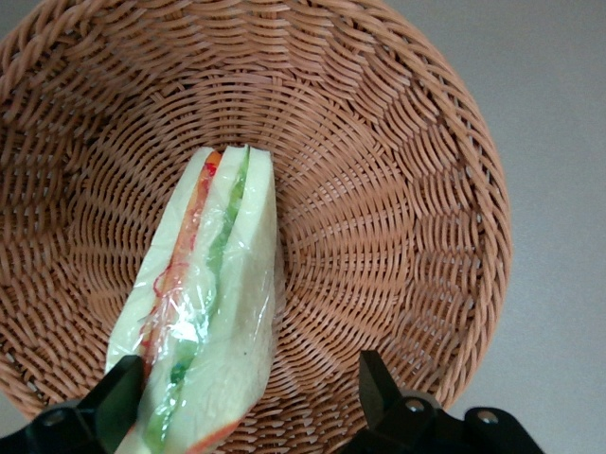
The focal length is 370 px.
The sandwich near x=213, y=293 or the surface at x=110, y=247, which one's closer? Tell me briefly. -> Should be the sandwich near x=213, y=293.
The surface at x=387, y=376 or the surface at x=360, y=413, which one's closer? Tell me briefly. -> Should be the surface at x=387, y=376.
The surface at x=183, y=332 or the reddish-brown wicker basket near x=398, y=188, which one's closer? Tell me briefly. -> Should be the surface at x=183, y=332.
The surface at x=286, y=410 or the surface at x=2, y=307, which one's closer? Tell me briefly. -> Should be the surface at x=2, y=307.
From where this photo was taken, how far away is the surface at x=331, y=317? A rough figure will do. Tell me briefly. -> Somewhere near 0.23 meters.
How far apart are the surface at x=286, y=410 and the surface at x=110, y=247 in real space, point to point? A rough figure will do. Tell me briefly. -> They're about 0.16 meters apart.
